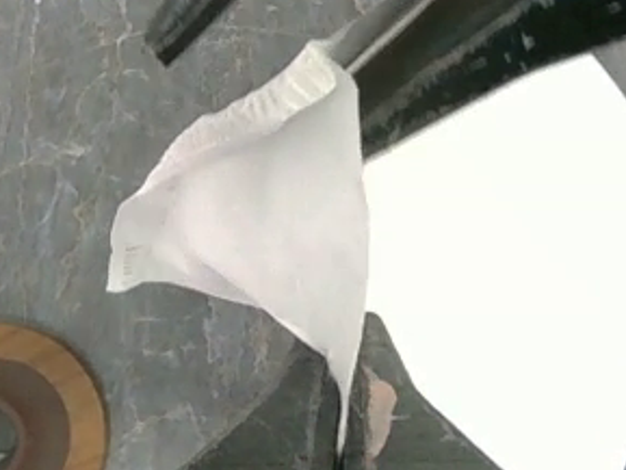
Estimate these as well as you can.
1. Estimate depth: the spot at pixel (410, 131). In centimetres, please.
11.2 centimetres
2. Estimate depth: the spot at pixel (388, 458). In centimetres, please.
8.8 centimetres
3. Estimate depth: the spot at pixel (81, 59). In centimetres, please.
44.9 centimetres
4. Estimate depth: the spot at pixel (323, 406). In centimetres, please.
10.2 centimetres
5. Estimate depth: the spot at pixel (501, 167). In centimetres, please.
15.3 centimetres
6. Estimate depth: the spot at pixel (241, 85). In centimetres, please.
44.8 centimetres
